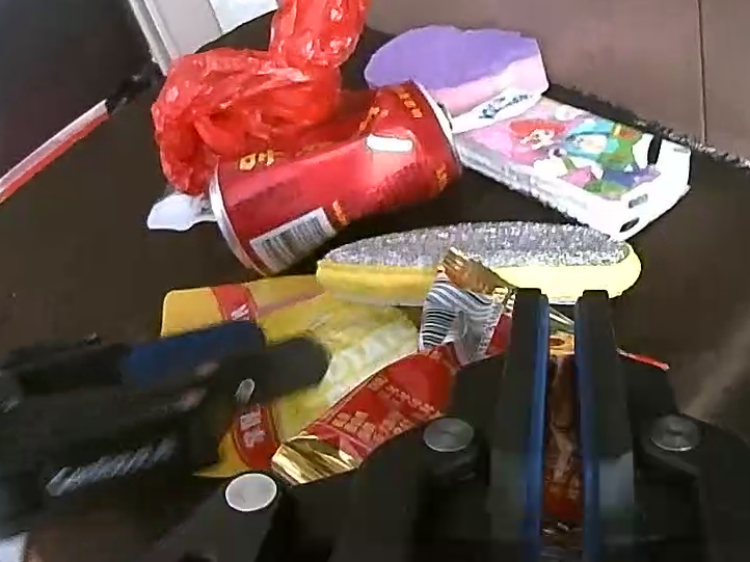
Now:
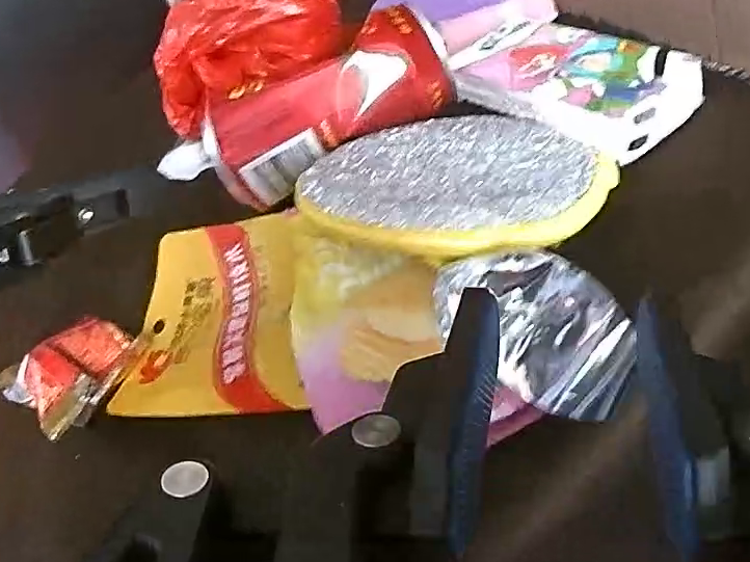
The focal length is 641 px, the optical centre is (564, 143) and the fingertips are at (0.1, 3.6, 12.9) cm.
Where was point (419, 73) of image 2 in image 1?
[427, 153]
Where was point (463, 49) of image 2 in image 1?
[462, 114]
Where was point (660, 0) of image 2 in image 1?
[650, 80]
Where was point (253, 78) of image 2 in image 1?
[259, 145]
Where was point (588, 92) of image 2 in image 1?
[587, 174]
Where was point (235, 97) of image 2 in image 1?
[245, 167]
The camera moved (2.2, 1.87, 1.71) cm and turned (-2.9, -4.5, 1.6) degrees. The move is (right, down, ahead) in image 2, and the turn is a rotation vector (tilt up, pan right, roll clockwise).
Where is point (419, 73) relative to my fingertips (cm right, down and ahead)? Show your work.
Same point in image 1: (427, 153)
Lens distortion: small
Corrected for the turn = (427, 153) rotated by (2.9, 4.5, -1.6) degrees = (479, 124)
Disparity in x = 479 − 419 = 60 px
Pixels from centre = 479 − 564 = -85 px
Depth = (focal length × move right − pixels from centre × move ahead) / disparity = (641 × 2.2 − (-85) × 1.71) / 60 = (1410.2 − (-145.35)) / 60 = 1555.55 / 60 = 25.9 cm
Right of the camera = (x − centre x) × depth / focal length = (419 − 564) × 25.9 / 641 = -5.9 cm
Down from the camera = (y − centre y) × depth / focal length = (73 − 143) × 25.9 / 641 = -2.8 cm
From the fingertips = (right, down, depth) − fingertips = (-5.9, -2.8, 25.9) − (0.1, 3.6, 12.9) = (-6.0, -6.4, 13.0) cm
Would closing now pinch that exact spot? no
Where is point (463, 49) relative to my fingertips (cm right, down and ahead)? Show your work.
Same point in image 1: (462, 114)
Lens distortion: small
Corrected for the turn = (462, 114) rotated by (2.9, 4.5, -1.6) degrees = (512, 84)
Disparity in x = 512 − 463 = 49 px
Pixels from centre = 512 − 564 = -52 px
Depth = (focal length × move right − pixels from centre × move ahead) / disparity = (641 × 2.2 − (-52) × 1.71) / 49 = (1410.2 − (-88.92)) / 49 = 1499.12 / 49 = 30.6 cm
Right of the camera = (x − centre x) × depth / focal length = (463 − 564) × 30.6 / 641 = -4.8 cm
Down from the camera = (y − centre y) × depth / focal length = (49 − 143) × 30.6 / 641 = -4.5 cm
From the fingertips = (right, down, depth) − fingertips = (-4.8, -4.5, 30.6) − (0.1, 3.6, 12.9) = (-4.9, -8.1, 17.7) cm
Would closing now pinch that exact spot? no
